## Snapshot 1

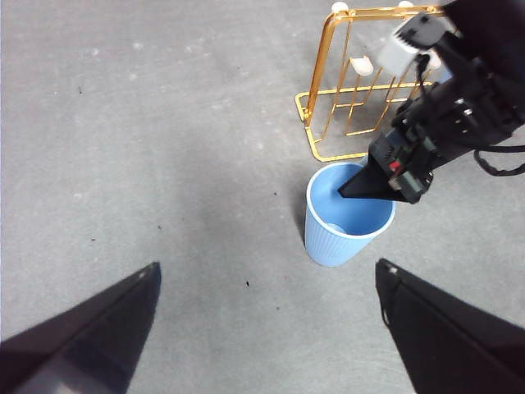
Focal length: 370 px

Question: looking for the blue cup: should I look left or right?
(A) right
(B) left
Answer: A

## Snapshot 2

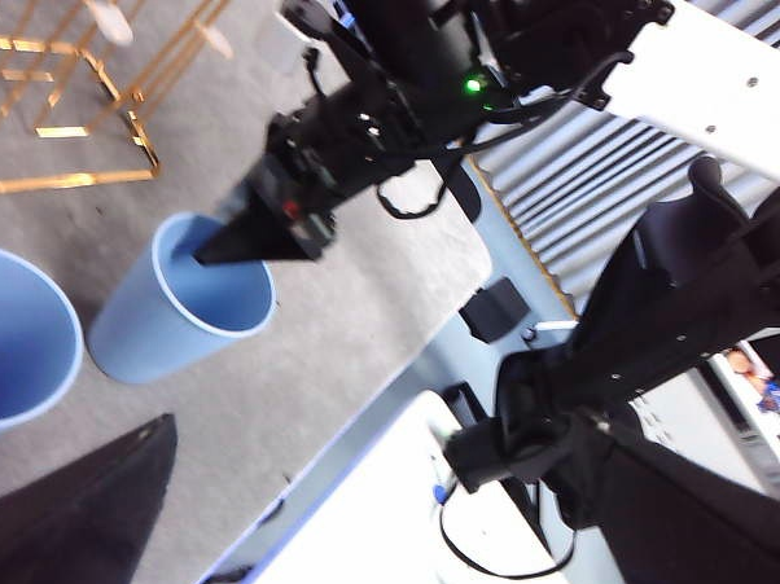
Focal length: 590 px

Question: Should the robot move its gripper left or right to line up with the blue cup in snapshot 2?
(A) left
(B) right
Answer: A

